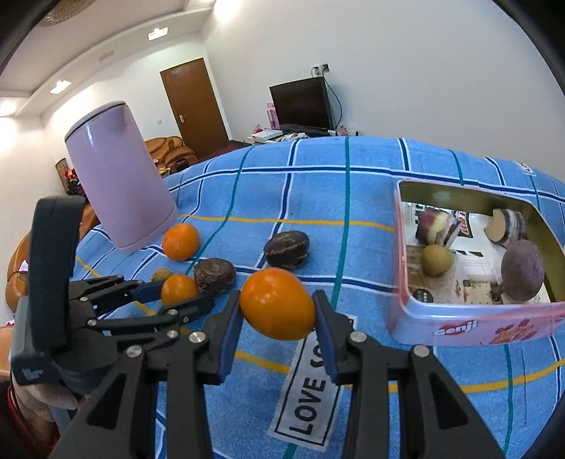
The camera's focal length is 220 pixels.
[request] From the orange at (275, 303), how far is the dark round fruit at (287, 249)?
[reply] 8.9 cm
[request] In the real world, how wide is the orange at (275, 303)?
[reply] 3.2 cm
[request] Which one is more distant from the lens: the orange at (275, 303) or the dark round fruit at (287, 249)?
[reply] The dark round fruit
